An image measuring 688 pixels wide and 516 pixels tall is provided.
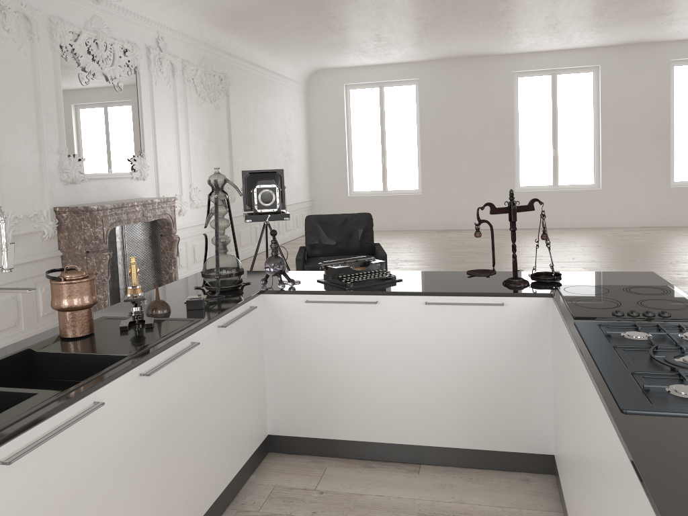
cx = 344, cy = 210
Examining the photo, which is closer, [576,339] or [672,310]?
[576,339]

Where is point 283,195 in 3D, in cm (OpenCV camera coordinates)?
(-73, -19, 723)

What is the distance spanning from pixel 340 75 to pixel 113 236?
324 inches

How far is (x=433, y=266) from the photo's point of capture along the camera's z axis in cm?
878

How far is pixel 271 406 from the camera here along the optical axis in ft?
10.4

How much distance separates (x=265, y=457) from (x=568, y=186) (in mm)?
11365

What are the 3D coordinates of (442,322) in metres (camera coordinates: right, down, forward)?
(0.48, 0.55, 2.92)

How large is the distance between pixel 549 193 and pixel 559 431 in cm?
1107

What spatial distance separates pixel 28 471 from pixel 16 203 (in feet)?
14.4

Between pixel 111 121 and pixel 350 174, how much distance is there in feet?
26.0

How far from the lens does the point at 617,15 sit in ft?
31.9

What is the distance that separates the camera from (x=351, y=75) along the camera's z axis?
13.8 m

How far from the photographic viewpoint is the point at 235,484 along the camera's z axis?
9.12 feet

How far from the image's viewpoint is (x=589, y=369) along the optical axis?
5.80ft

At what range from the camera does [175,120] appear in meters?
8.07

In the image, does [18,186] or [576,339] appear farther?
[18,186]

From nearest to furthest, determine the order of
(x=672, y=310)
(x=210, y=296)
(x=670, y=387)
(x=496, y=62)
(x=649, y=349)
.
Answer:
1. (x=670, y=387)
2. (x=649, y=349)
3. (x=672, y=310)
4. (x=210, y=296)
5. (x=496, y=62)

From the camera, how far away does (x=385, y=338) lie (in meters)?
2.99

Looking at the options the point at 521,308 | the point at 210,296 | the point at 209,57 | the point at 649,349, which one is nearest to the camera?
the point at 649,349

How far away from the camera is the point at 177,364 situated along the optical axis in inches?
89.9

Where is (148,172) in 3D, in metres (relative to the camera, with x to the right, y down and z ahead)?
(-2.44, -0.47, 7.39)

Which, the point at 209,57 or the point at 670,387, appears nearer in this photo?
the point at 670,387

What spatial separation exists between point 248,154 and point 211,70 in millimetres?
1916
